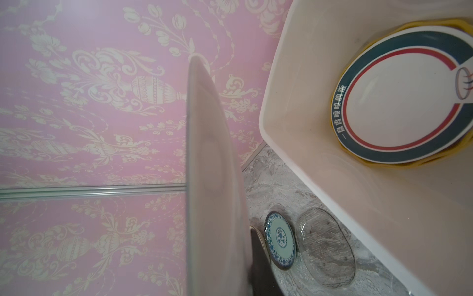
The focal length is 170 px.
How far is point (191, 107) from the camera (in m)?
0.077
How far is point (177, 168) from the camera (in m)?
0.757
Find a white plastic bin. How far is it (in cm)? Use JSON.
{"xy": [406, 211], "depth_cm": 19.0}
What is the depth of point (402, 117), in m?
0.238
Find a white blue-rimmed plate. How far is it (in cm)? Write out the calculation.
Pixel: (401, 112)
Edges: (401, 30), (401, 163)
Size in pixels = 163 - 30 = 133 px
True size ≈ 17.7 cm
Depth = focal length × true size / size in pixels = 170 × 17.7 / 133 = 22.6 cm
